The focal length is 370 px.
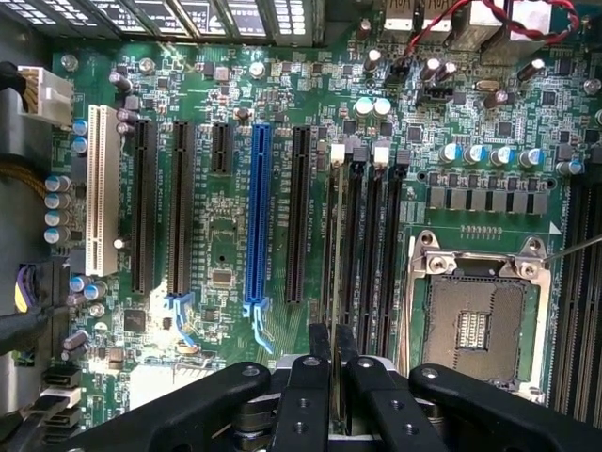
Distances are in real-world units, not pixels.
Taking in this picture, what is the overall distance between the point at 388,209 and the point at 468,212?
1.67 inches

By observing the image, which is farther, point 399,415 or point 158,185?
point 158,185

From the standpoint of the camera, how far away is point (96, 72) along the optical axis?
0.193m

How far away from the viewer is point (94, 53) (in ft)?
0.631

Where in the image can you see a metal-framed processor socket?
(475,316)

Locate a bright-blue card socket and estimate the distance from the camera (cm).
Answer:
(257, 217), 18.7 cm

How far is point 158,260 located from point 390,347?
0.132m

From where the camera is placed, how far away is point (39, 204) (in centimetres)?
19.6

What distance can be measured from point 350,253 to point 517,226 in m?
0.088

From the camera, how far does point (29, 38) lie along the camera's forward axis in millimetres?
184

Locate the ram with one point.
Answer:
[339,255]

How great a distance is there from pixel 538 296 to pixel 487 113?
0.099m

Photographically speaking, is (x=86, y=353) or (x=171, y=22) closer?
(x=171, y=22)

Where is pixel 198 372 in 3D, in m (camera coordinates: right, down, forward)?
(-0.055, 0.076, 0.198)

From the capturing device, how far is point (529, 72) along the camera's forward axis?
17.8 centimetres

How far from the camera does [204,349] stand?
0.202m

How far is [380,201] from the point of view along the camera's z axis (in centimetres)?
18.9

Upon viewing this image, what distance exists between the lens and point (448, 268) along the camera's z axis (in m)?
0.190

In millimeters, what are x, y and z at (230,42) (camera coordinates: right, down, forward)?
(-36, -98, 192)
